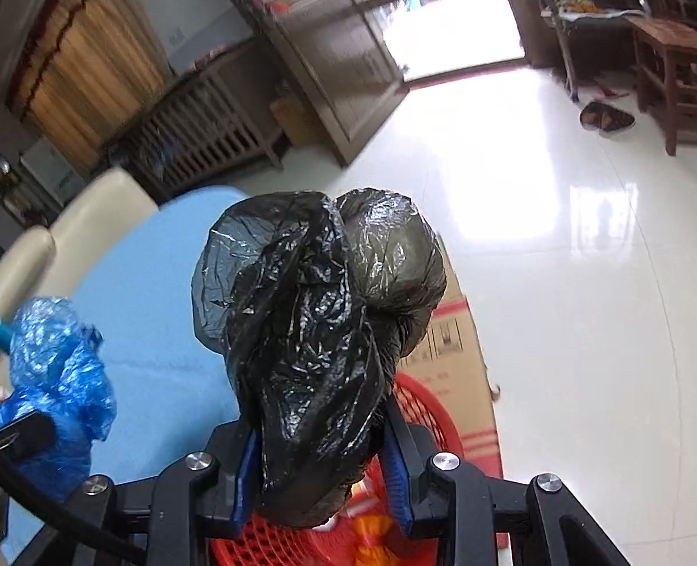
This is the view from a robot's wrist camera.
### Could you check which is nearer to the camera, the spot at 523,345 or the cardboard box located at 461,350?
the cardboard box located at 461,350

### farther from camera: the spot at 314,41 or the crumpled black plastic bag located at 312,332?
the spot at 314,41

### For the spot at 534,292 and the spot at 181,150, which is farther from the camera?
the spot at 181,150

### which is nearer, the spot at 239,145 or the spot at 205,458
the spot at 205,458

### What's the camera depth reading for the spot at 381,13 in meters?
1.919m

